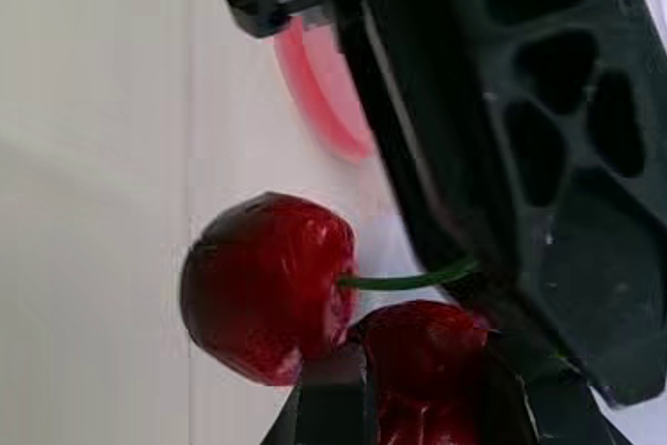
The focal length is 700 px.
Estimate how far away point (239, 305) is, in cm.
10.5
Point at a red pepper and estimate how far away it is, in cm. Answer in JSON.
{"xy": [265, 308], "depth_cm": 10.3}
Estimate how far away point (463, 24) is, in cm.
6.7
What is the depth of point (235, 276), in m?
0.104
